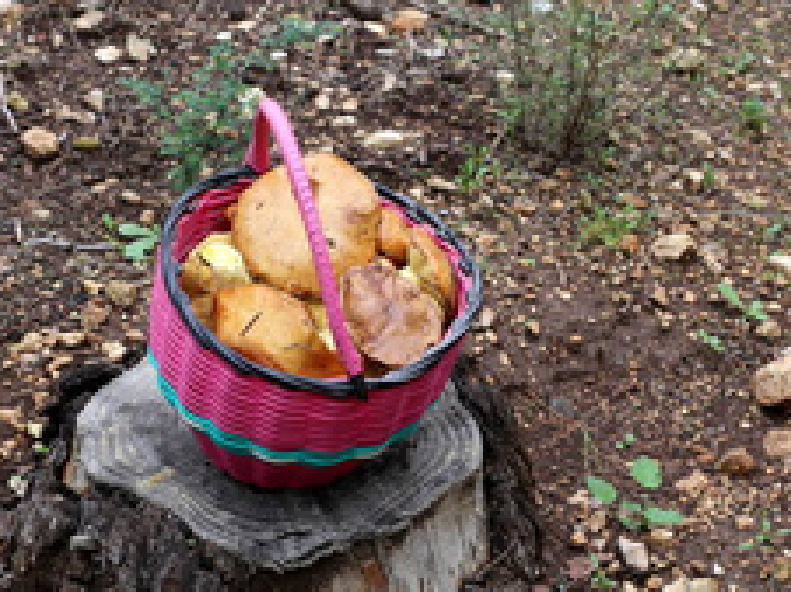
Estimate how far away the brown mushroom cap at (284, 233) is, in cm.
231.6
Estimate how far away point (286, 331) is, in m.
2.21
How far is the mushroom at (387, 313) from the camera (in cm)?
221.5
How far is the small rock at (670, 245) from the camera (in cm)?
338.5
